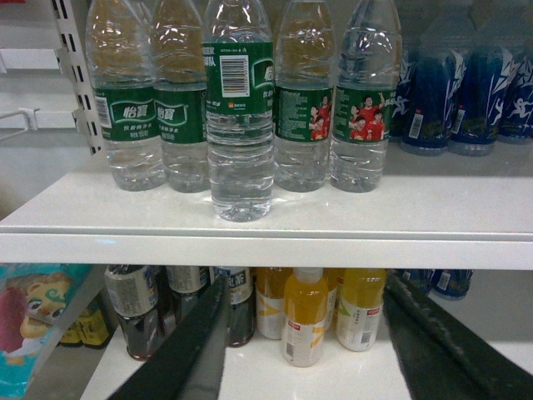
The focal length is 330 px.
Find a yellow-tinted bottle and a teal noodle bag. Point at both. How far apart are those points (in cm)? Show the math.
Yellow-tinted bottle: at (306, 287), depth ≈ 45.6 cm
Teal noodle bag: at (37, 292), depth ≈ 51.7 cm
Gap across the image ≈ 41.5 cm
Depth gap = 51.7 - 45.6 = 6.1 cm
Straight-line distance = sqrt(gap across the image^2 + depth gap^2) = sqrt(41.5^2 + 6.1^2) = 41.9 cm
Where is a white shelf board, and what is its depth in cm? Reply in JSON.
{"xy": [445, 212], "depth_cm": 35.7}
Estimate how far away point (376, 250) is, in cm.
32.0
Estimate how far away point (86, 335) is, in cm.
81.5
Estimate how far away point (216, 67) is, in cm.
25.8
